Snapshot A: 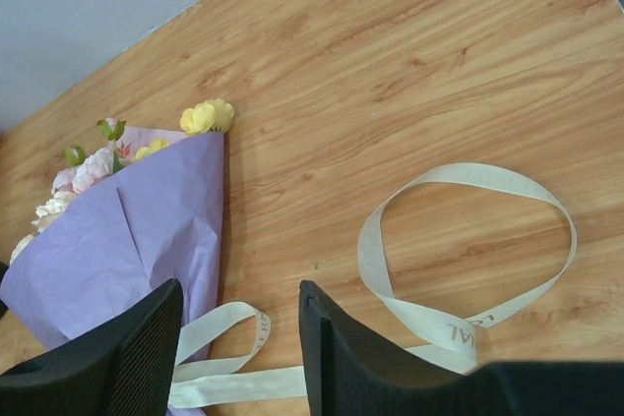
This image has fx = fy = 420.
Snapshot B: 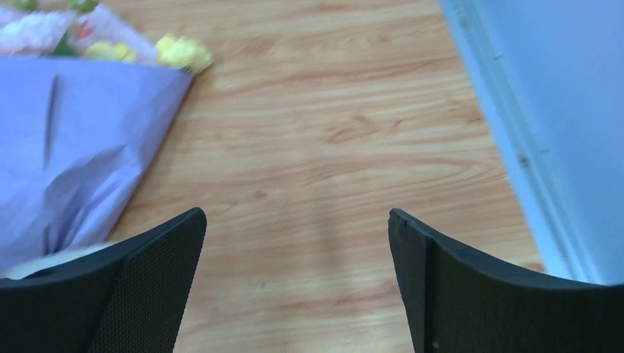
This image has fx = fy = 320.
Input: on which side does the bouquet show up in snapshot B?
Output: Left.
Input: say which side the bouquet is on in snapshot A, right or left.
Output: Left.
